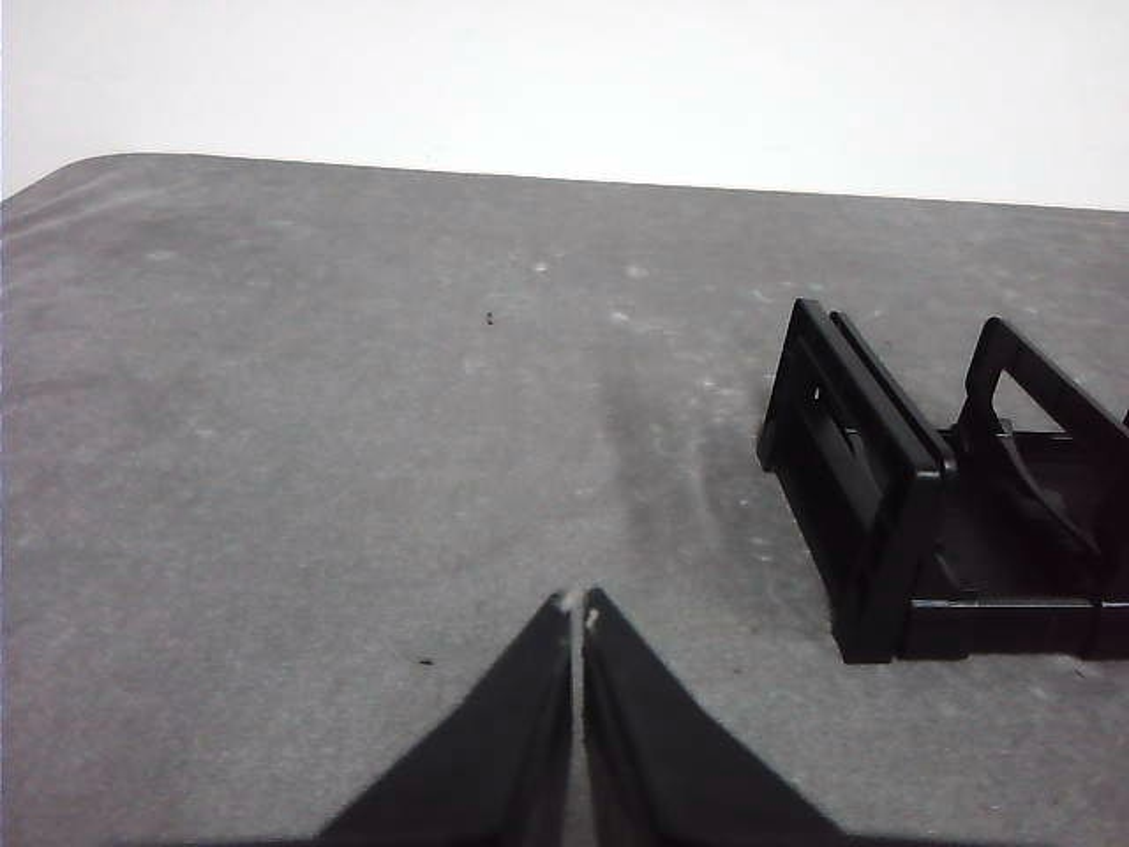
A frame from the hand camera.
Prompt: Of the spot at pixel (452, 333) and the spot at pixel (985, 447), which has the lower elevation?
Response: spot at pixel (452, 333)

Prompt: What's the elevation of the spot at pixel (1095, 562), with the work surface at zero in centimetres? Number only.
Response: 2.8

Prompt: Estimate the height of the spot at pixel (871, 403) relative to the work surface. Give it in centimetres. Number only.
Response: 8.0

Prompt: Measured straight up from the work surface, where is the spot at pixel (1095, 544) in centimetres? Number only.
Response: 3.3

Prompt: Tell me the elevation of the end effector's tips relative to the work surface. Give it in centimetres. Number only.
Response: 11.7

